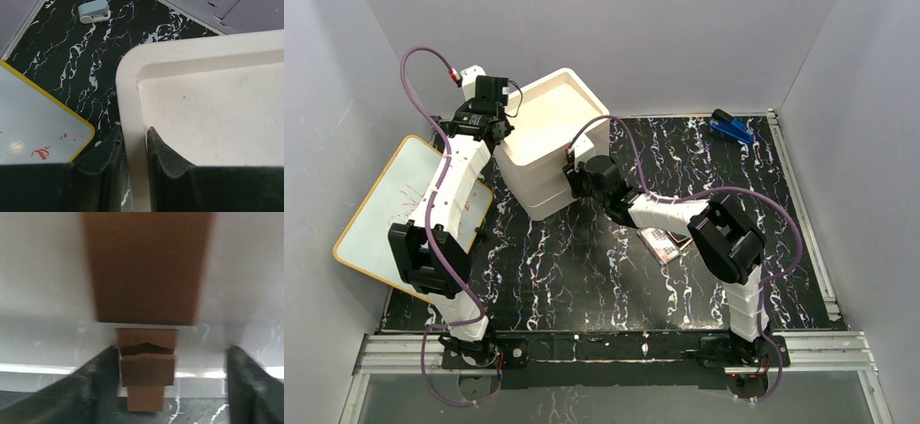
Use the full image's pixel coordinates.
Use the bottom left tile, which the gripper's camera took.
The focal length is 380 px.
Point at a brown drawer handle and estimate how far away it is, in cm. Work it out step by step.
Location: (148, 244)
Edge pixels: (84, 243), (207, 252)
Size in pixels = √((207 - 84)² + (252 - 243)²) = 123 px
Real size ≈ 2.2 cm
Depth = focal length · real size / size in pixels = 380 · 2.2 / 123 = 6.8 cm
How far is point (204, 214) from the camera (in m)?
0.061
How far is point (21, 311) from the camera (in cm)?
9.7
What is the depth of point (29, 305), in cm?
9.4
